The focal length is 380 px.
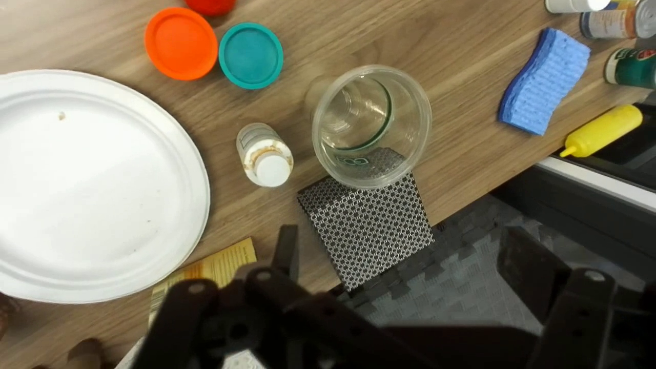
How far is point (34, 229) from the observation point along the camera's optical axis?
343 millimetres

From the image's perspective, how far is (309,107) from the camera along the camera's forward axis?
0.361 metres

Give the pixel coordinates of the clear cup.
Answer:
[371,126]

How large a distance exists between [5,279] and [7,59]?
0.189m

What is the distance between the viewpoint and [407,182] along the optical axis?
0.381 m

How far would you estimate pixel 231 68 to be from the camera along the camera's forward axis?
30.1 cm

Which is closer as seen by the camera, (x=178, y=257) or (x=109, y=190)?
(x=109, y=190)

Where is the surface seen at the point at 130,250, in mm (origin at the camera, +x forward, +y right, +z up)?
(379, -200, -64)

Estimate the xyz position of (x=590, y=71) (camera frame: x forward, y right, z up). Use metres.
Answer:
(0.477, 0.331, 0.146)

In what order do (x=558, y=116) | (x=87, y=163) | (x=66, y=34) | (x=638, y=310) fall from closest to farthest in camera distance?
(x=638, y=310)
(x=66, y=34)
(x=87, y=163)
(x=558, y=116)

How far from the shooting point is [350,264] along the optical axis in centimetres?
39.7

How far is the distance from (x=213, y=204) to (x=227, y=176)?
0.035 metres

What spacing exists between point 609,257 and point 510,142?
181mm

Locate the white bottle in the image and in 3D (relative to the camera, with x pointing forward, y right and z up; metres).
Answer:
(264, 154), at (0.297, -0.052, 0.026)

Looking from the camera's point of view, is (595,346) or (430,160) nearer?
(595,346)

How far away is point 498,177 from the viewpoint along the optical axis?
1.630ft

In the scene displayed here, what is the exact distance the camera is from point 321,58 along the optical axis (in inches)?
14.55

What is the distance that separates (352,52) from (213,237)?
0.792 feet

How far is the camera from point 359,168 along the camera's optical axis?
0.320 metres
